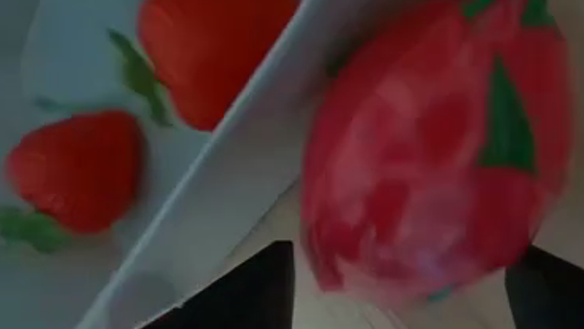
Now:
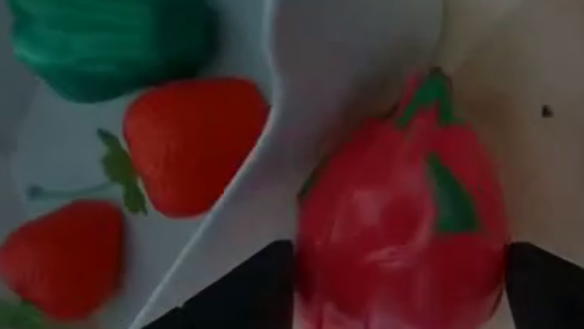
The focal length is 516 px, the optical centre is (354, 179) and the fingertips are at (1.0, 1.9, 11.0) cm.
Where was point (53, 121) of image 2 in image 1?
[57, 21]
